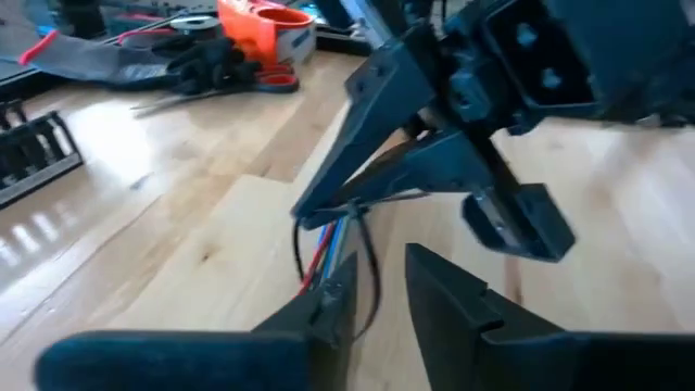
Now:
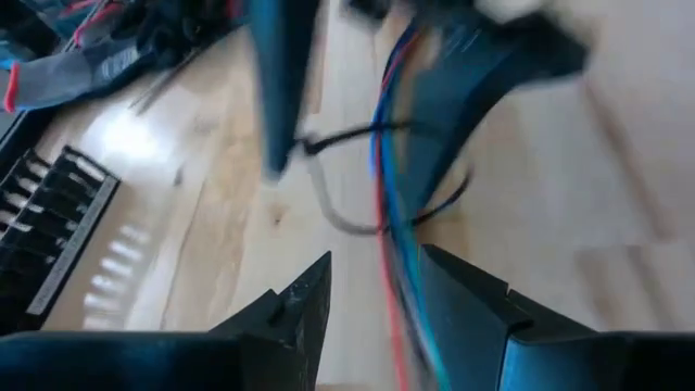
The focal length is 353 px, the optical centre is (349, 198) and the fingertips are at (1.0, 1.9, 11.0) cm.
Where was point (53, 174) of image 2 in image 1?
[25, 128]
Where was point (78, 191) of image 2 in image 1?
[37, 154]
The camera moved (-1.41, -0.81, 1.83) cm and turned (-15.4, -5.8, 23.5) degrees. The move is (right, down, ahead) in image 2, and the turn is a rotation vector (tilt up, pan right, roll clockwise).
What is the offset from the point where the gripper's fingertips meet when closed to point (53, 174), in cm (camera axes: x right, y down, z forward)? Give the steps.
Same point in image 1: (25, 128)
Lens distortion: small, but there's too little parallax to triangulate reliably
Depth by eye ≈ 24.4 cm
Right of the camera ≈ -20.8 cm
Down from the camera ≈ -1.7 cm
Offset = (right, down, depth) - fingertips = (-20.8, -1.7, 24.4) - (1.0, 1.9, 11.0) = (-21.8, -3.6, 13.4) cm
Is that point where the fingertips would close? no
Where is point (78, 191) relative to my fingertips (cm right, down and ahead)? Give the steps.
Same point in image 1: (37, 154)
Lens distortion: small
Without the rotation = (37, 154) rotated by (15.4, 5.8, -23.5) degrees = (79, 181)
Shift in y = 181 - 191 = -10 px
Pixels from centre = 181 - 198 = -17 px
Depth = (focal length · move down - pixels from centre · move ahead) / shift = (353 · (-0.81) - (-17) · 1.83) / (-10) = (-285.93 - (-31.11)) / (-10) = -254.82 / (-10) = 25.5 cm
Right of the camera ≈ -19.9 cm
Down from the camera ≈ -0.5 cm
Offset = (right, down, depth) - fingertips = (-19.9, -0.5, 25.5) - (1.0, 1.9, 11.0) = (-20.9, -2.4, 14.5) cm
Is that point where the fingertips would close? no
